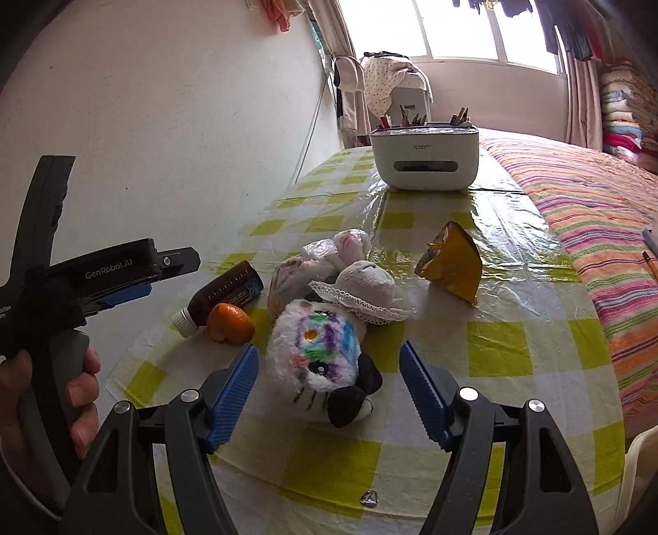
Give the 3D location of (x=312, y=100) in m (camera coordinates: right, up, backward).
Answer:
(-0.088, 0.943, -1.084)

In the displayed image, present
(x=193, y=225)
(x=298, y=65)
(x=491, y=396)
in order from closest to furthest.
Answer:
(x=491, y=396) < (x=193, y=225) < (x=298, y=65)

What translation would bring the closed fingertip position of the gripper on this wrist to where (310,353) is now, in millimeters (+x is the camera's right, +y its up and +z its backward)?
(-12, -8, -21)

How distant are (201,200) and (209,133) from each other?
0.210m

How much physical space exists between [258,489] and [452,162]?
48.4 centimetres

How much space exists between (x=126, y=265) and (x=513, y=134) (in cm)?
141.3

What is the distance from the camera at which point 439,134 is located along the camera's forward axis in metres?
0.332

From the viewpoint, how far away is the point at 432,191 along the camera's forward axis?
42.7 centimetres

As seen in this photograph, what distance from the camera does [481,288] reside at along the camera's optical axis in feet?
0.726

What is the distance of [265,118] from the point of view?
0.800 metres

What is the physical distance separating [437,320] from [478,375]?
65 mm

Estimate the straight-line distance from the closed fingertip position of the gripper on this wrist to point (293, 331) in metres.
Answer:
0.041

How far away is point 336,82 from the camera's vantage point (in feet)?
3.880

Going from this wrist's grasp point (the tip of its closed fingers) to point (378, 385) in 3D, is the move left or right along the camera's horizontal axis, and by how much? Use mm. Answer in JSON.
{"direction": "right", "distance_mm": 32}

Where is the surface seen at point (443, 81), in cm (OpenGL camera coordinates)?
(109.5, 188.9, -166.9)

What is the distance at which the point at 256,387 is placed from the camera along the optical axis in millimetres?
194

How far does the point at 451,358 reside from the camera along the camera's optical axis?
6.89 inches

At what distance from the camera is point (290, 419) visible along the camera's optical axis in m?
0.166

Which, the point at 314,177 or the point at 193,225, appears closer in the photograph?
the point at 193,225

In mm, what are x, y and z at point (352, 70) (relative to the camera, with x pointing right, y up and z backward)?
(140, 1262, -1136)

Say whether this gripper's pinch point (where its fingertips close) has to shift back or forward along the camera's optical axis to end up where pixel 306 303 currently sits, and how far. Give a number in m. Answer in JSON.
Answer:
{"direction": "forward", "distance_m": 0.062}

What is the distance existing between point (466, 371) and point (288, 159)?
103.0cm

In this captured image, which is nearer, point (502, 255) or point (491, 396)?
point (491, 396)

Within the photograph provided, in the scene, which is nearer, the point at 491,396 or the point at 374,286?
the point at 491,396

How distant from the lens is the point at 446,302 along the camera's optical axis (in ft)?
0.725

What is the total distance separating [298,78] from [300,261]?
120.5cm

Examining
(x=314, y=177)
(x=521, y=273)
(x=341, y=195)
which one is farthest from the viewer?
(x=314, y=177)
